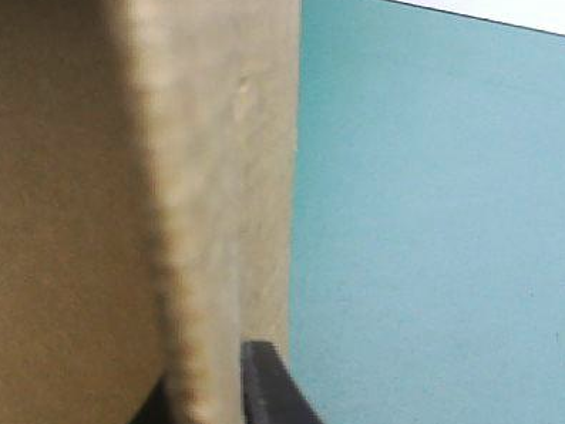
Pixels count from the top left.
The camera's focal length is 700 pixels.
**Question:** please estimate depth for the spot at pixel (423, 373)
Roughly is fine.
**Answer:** That's 0.40 m.

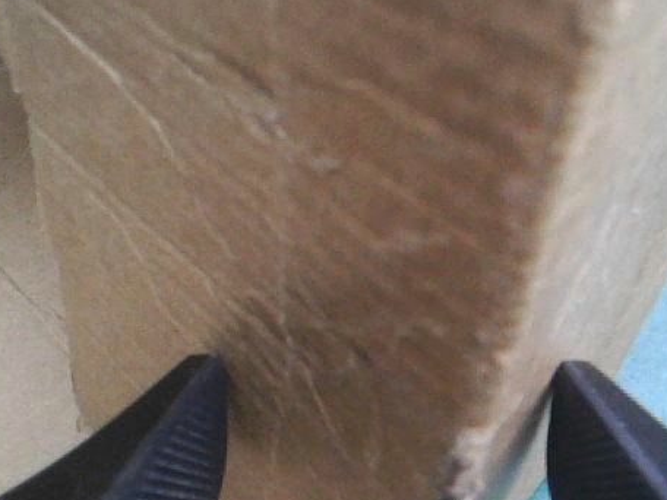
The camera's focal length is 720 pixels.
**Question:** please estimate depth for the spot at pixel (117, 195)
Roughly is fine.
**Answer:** That's 0.13 m.

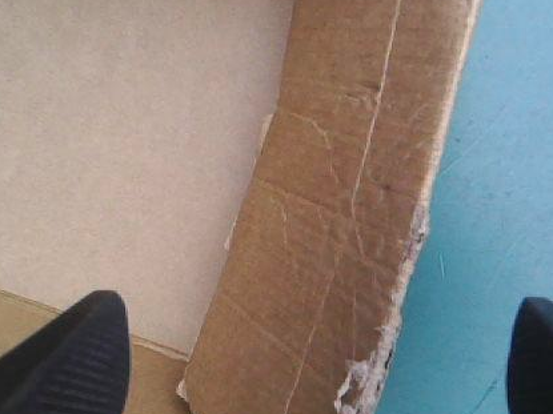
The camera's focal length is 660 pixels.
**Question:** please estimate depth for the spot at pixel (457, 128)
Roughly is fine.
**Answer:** That's 0.29 m.

